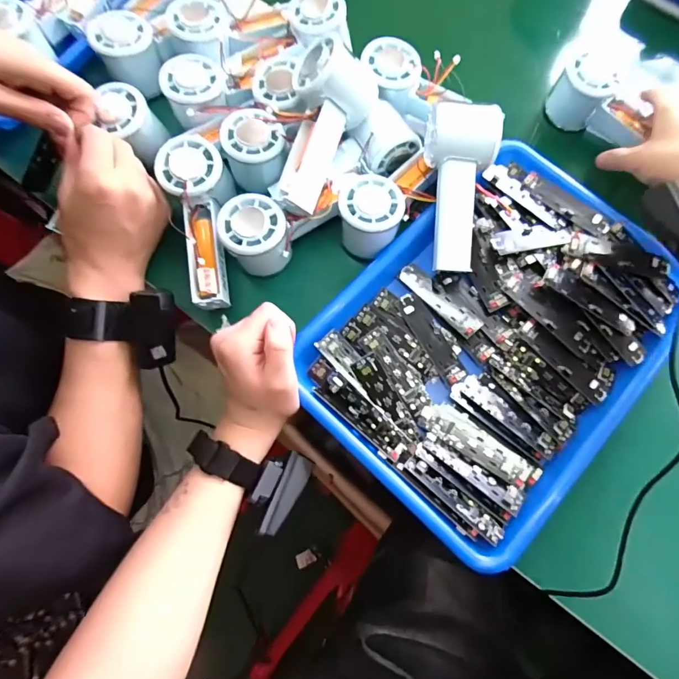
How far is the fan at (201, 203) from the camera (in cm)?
41.0
